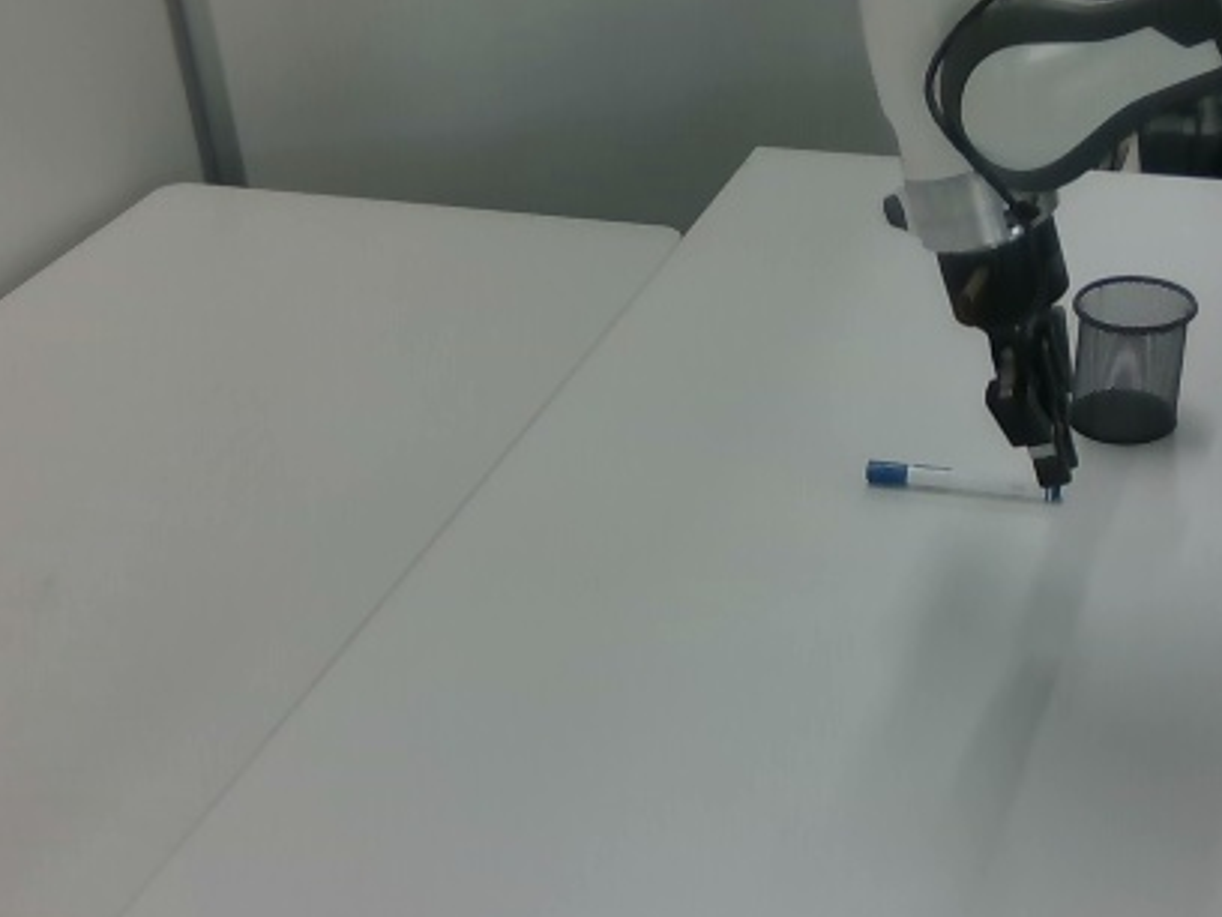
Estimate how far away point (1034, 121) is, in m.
0.949
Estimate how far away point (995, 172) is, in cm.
98.8
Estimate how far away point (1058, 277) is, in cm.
112.9
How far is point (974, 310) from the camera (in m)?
1.136
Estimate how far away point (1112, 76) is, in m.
0.929
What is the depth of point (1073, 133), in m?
0.950
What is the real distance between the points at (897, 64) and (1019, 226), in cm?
12.2
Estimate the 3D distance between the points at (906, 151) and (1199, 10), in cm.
23.3
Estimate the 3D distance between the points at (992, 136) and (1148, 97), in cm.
8.1
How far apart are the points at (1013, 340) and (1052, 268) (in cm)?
4.9
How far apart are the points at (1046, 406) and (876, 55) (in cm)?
24.8
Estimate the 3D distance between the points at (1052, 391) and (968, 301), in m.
0.083
